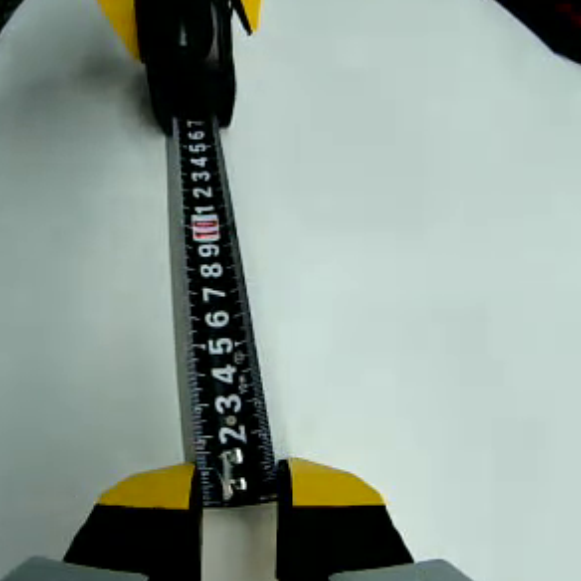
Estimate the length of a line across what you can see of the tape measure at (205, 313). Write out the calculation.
True size ≈ 2.3 cm
Opposite edges: (182, 317), (247, 306)
Apparent size = √((247 - 182)² + (317 - 306)²) = 66 px
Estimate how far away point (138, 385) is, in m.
0.143
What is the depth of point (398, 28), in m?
0.301
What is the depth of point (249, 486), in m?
0.111
